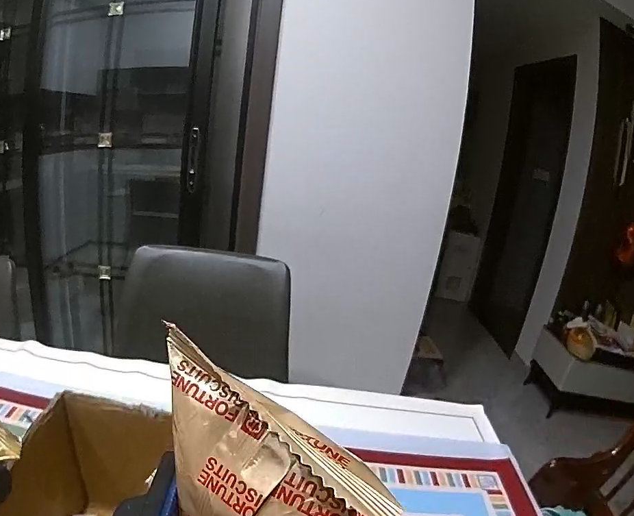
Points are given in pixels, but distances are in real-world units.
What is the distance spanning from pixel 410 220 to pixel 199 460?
129.1 centimetres

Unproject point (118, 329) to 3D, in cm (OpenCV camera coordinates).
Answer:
(-43.4, 14.6, 84.3)

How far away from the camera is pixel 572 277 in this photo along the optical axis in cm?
215.1

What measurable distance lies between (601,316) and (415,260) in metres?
1.599

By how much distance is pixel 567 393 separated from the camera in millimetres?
1968

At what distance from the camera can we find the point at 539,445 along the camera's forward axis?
5.657 ft

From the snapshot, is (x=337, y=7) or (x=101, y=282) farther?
(x=101, y=282)

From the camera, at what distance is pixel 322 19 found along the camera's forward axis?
3.749 ft

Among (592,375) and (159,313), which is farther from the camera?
(592,375)

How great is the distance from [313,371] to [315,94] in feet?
3.043

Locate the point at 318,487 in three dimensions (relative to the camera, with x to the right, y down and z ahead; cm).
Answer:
(0.2, 4.6, 7.7)

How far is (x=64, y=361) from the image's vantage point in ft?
1.910

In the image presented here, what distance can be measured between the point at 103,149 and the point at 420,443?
1.362m

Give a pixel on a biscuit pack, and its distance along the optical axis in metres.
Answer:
[263,480], 0.079 metres

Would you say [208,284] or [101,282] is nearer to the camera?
[208,284]

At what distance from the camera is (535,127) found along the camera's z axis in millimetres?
2731

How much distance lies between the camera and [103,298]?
1.503 m

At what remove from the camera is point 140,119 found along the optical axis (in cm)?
131.5
